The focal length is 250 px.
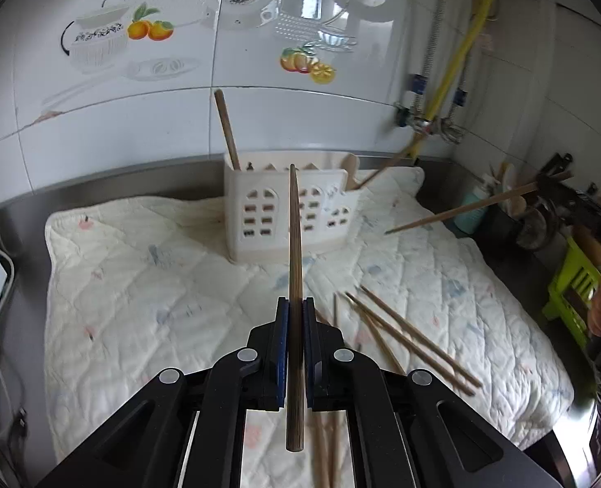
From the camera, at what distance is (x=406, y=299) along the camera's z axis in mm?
347

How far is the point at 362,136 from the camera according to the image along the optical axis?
461 millimetres

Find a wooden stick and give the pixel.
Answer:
[226, 127]

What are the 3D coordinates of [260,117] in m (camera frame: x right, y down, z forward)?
(-0.063, -0.196, 0.356)

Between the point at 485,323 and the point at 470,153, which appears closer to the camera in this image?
the point at 485,323

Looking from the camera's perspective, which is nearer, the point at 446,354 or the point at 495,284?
the point at 446,354

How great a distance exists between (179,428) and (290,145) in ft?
1.40

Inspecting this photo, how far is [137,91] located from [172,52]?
0.07m

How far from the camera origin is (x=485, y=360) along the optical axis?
27.1cm

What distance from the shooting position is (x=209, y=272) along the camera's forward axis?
328mm

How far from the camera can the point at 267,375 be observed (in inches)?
2.76

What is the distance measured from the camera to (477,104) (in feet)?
1.62

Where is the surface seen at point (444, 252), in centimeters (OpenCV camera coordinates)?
(28.8, 1.8, 44.9)

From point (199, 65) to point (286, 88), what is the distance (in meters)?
0.14

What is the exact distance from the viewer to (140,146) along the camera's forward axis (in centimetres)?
29.8

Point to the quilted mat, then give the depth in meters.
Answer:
(130,288), 0.278 meters

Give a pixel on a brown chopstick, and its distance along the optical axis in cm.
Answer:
[295,238], 16.6 cm

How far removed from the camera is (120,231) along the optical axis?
32.0 centimetres

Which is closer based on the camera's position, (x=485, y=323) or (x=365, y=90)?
(x=485, y=323)

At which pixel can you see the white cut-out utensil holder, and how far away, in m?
[266, 218], 0.315 m

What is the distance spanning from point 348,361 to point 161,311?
27.0cm

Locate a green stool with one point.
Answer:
[574, 284]
